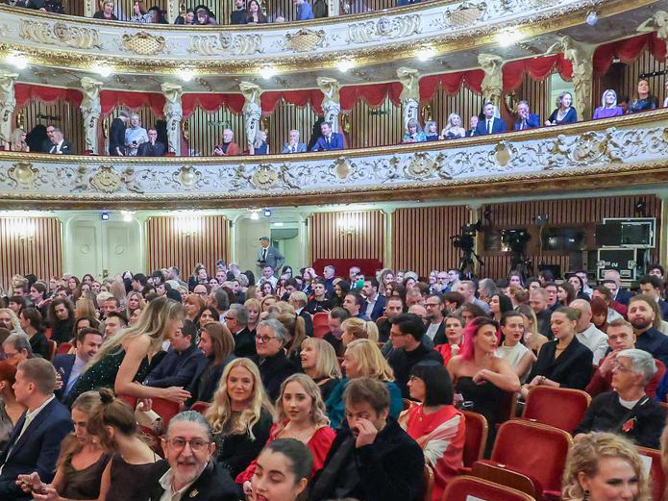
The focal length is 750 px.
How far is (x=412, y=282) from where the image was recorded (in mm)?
9846

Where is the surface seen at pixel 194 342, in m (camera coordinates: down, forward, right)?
(0.79, 6.19, -1.17)

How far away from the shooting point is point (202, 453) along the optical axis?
8.75 feet

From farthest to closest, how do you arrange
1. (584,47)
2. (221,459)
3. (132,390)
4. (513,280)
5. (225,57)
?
1. (225,57)
2. (584,47)
3. (513,280)
4. (132,390)
5. (221,459)

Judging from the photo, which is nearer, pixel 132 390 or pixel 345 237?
pixel 132 390

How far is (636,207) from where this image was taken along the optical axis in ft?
51.2

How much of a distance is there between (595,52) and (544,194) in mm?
3080

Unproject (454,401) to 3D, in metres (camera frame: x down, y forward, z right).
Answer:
(0.91, 4.42, 0.71)

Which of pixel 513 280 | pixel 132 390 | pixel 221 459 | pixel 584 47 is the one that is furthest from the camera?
pixel 584 47

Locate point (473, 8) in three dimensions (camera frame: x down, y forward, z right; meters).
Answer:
(-5.10, 16.57, 2.95)

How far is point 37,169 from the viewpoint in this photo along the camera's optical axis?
55.6 ft

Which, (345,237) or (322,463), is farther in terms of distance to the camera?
(345,237)

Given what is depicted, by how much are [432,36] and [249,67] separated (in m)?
4.60

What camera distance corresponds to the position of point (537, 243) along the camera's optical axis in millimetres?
16978

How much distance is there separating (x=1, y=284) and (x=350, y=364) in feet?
50.3

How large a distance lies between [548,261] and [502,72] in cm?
432

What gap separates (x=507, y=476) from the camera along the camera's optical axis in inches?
128

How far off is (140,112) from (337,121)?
524 cm

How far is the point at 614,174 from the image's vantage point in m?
13.9

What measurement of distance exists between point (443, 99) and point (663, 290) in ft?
34.6

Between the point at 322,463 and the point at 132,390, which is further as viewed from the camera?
the point at 132,390

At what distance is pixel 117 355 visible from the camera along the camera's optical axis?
5124 millimetres

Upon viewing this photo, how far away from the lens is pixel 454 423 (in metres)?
3.74
